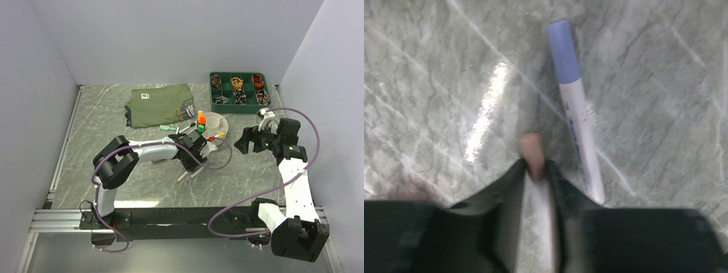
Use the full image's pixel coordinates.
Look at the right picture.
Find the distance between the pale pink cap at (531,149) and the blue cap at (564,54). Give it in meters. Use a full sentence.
The 3D distance between the pale pink cap at (531,149) and the blue cap at (564,54) comes to 0.060 meters.
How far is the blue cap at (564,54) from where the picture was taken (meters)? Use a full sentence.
Looking through the camera, the blue cap at (564,54) is about 0.115 meters away.
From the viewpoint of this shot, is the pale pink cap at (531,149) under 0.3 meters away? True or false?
true
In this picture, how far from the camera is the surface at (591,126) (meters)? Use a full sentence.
Looking through the camera, the surface at (591,126) is about 0.141 meters away.
